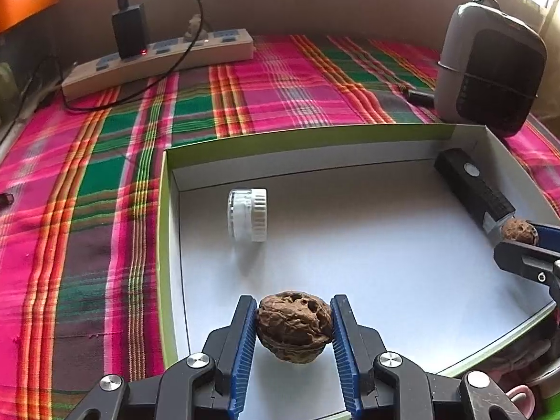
Prompt: Is the charger at pixel (130, 32) to the right of the small white jar at pixel (248, 215) or to the left of it, in the image?
a. left b. right
Response: a. left

Prompt: What horizontal direction, left or right, takes the grey fan heater at pixel (489, 67) to the brown walnut at pixel (295, 327) in this picture?
a. left b. right
Response: a. left

Prompt: Does the brown walnut at pixel (295, 327) have to move farther from or closer to the camera to get to the grey fan heater at pixel (489, 67)?
a. closer b. farther
Response: b. farther

Prompt: If the gripper picked up the small white jar at pixel (248, 215), would it bring it closer to the camera or farther from the camera to place it at the charger at pixel (130, 32)?
a. farther b. closer
Response: a. farther

Prompt: For grasp planning: is the width of the small white jar at pixel (248, 215) less than 5 cm?
a. No b. Yes
Response: b. Yes

